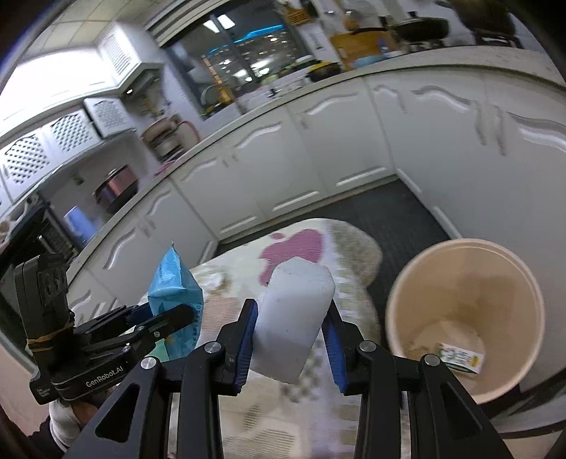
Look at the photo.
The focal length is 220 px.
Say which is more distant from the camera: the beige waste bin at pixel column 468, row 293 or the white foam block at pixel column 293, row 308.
Comparing the white foam block at pixel column 293, row 308 and the beige waste bin at pixel column 468, row 293, the more distant object is the beige waste bin.
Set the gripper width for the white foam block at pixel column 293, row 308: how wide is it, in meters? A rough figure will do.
The span of the white foam block at pixel column 293, row 308 from edge to edge is 0.03 meters.
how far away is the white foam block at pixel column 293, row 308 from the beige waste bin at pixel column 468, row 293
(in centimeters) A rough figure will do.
The actual distance between the beige waste bin at pixel column 468, row 293 and the white foam block at pixel column 293, row 308 is close to 45 centimeters.
